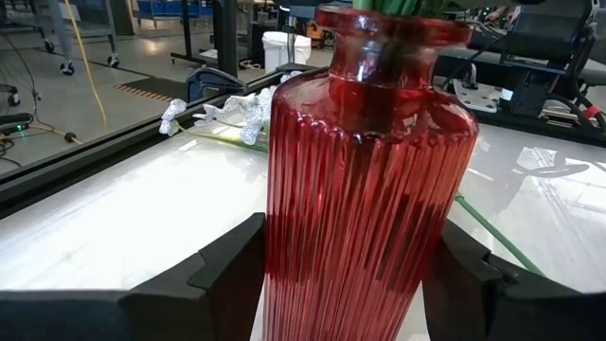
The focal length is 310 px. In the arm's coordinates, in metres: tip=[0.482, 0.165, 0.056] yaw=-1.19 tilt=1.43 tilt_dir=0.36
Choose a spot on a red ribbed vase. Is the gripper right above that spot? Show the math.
Red ribbed vase: at (365, 188)
Spot straight below the gripper: (313, 340)
Error right in the image ≈ 0.000 m
Error up in the image ≈ -0.026 m, ignoring height (the point only appears above the landing spot because of the viewpoint)
Image right, in the arm's axes = (cos(yaw), sin(yaw)) = (cos(-1.19), sin(-1.19)) = (0.372, -0.928)
Image up, in the arm's axes = (-sin(yaw), cos(yaw)) = (0.928, 0.372)
Move = error right × image right + error up × image up = 0.000 × (0.372, -0.928) + (-0.026) × (0.928, 0.372) = (-0.024, -0.010) m
New position = tip + move = (0.482, 0.165) + (-0.024, -0.010) = (0.458, 0.155) m
Length of the move = √((-0.024)² + (-0.010)²) = 0.026 m
Lined up (within 0.02 m)? 0.026 ≥ 0.02, so no
